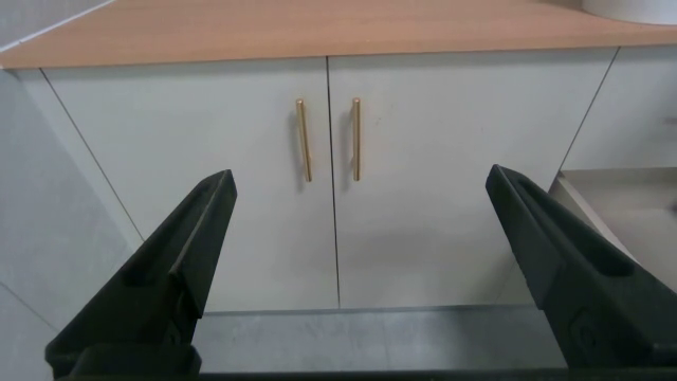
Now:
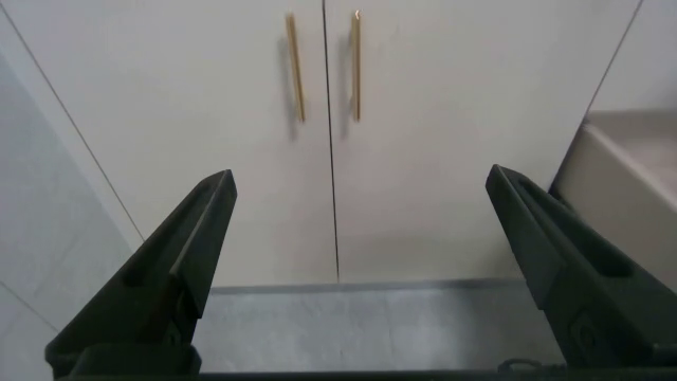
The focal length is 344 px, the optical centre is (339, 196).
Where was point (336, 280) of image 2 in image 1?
[337, 305]
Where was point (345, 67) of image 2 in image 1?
[346, 135]
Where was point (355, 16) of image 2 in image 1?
[356, 100]
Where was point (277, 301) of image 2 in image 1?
[282, 321]
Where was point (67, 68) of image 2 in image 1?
[102, 136]
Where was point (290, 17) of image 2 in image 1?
[300, 102]
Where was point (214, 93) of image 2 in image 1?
[231, 156]
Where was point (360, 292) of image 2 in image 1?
[359, 313]
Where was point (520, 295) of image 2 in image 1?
[507, 316]
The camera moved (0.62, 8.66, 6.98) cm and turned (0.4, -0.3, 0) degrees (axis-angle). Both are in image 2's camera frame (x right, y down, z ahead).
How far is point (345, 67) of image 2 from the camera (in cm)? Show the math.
Match in image 1: (346, 135)
Lens distortion: small
Corrected for the turn = (346, 135) rotated by (-0.4, 0.3, 0) degrees = (348, 137)
Disparity in y = 137 - 67 = 70 px
Pixels from centre = 137 - 196 = -59 px
Depth = (focal length * move down - pixels from centre * move ahead) / disparity = (344 * 8.66 - (-59) * 6.98) / 70 = (2979.04 - (-411.82)) / 70 = 3390.86 / 70 = 48.4 cm
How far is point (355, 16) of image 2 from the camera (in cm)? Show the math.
Match in image 1: (356, 100)
Lens distortion: small
Corrected for the turn = (356, 100) rotated by (-0.4, 0.3, 0) degrees = (358, 103)
Disparity in y = 103 - 16 = 87 px
Pixels from centre = 103 - 196 = -93 px
Depth = (focal length * move down - pixels from centre * move ahead) / disparity = (344 * 8.66 - (-93) * 6.98) / 87 = (2979.04 - (-649.14)) / 87 = 3628.18 / 87 = 41.7 cm
